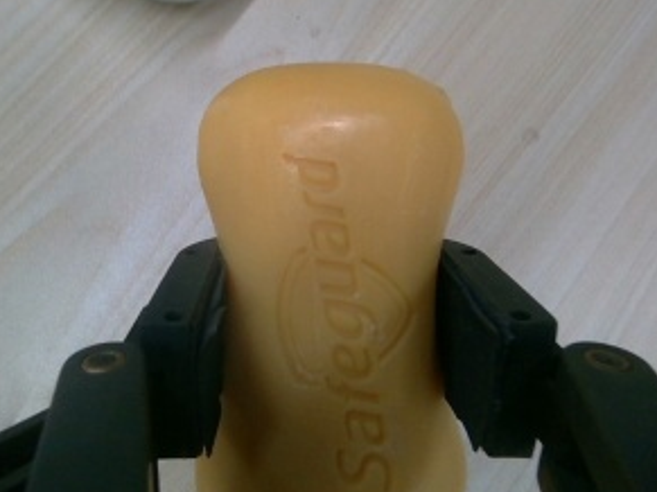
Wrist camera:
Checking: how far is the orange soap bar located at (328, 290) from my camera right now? Approximately 8.2 cm.
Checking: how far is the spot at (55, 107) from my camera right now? Approximately 15.1 cm.
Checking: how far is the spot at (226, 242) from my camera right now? Approximately 8.8 cm.
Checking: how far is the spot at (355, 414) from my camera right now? Approximately 8.2 cm.
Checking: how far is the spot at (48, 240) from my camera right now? Approximately 14.7 cm.
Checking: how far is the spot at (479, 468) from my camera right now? Approximately 17.0 cm.
